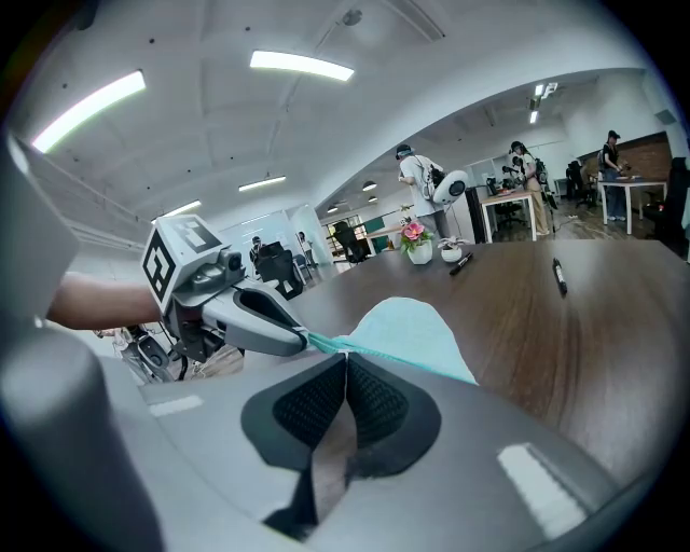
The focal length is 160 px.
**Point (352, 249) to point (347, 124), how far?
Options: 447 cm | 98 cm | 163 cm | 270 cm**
270 cm

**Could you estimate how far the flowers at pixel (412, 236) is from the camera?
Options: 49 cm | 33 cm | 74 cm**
49 cm

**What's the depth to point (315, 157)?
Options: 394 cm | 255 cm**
394 cm

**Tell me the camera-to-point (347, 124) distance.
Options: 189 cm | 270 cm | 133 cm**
270 cm

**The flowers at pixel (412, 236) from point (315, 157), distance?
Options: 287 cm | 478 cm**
478 cm

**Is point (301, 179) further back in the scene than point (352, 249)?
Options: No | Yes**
Yes

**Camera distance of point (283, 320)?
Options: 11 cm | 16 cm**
16 cm

